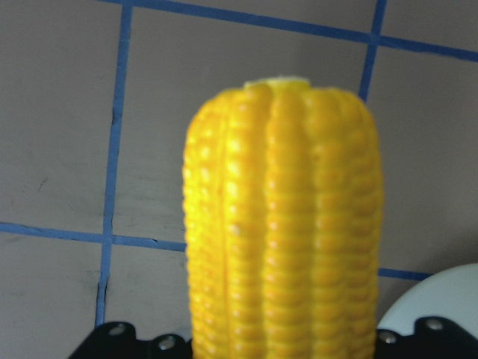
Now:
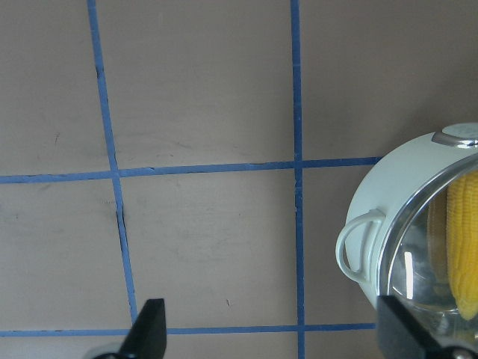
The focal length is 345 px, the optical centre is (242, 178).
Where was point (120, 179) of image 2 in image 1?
[112, 246]
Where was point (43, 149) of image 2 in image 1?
[21, 193]
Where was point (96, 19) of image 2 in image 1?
[126, 56]
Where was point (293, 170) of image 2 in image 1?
hidden
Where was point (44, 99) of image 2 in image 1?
[37, 135]
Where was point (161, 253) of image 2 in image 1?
hidden
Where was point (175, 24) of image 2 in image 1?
[221, 83]
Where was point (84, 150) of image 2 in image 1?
[74, 204]
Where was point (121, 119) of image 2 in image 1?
[130, 177]
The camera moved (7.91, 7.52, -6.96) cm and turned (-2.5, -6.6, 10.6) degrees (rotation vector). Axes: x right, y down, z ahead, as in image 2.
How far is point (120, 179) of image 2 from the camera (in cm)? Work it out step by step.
In image 1: (112, 246)
Lens distortion: small
With the camera's turn undone = (112, 246) rotated by (2.5, 6.6, -10.6) degrees = (169, 247)
Shift in y = 247 − 179 = 68 px
Pixels from centre = 247 − 178 = 69 px
Depth = (focal length × move down − pixels from centre × move ahead) ÷ shift = (345 × 7.52 − 69 × (-6.96)) ÷ 68 = (2594.4 − (-480.24)) ÷ 68 = 3074.64 ÷ 68 = 45.2 cm
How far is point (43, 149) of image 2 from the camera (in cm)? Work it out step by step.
In image 1: (21, 193)
Lens distortion: small
With the camera's turn undone = (21, 193) rotated by (2.5, 6.6, -10.6) degrees = (78, 212)
Shift in y = 212 − 149 = 63 px
Pixels from centre = 212 − 178 = 34 px
Depth = (focal length × move down − pixels from centre × move ahead) ÷ shift = (345 × 7.52 − 34 × (-6.96)) ÷ 63 = (2594.4 − (-236.64)) ÷ 63 = 2831.04 ÷ 63 = 44.9 cm
